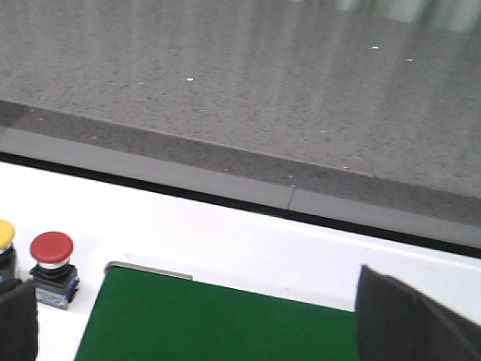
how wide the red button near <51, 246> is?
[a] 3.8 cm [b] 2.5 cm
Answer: a
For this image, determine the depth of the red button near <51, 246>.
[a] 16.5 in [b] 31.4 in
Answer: a
